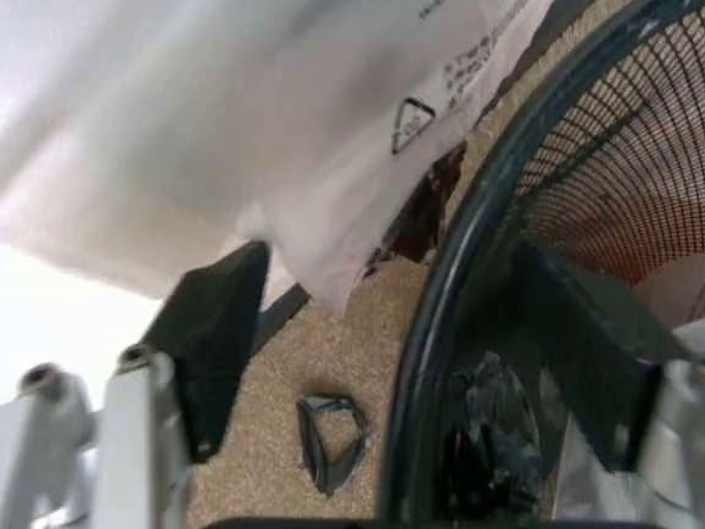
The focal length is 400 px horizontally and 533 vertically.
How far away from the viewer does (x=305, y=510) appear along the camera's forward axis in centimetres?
34.5

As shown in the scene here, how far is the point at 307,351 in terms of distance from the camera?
0.365 meters

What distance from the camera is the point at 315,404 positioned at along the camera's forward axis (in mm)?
356

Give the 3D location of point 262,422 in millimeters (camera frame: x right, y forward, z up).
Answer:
(-82, 360, -107)

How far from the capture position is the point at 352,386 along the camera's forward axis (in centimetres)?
35.6

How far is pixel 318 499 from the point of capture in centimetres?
34.4

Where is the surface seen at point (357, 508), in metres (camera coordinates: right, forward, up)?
(0.004, 0.339, -0.157)

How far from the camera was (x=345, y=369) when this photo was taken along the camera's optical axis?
1.179 feet

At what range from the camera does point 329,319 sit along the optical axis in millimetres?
368

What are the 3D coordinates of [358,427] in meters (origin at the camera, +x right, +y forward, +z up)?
(0.006, 0.350, -0.107)

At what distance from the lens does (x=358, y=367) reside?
0.358 m

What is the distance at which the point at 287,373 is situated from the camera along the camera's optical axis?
1.194 feet
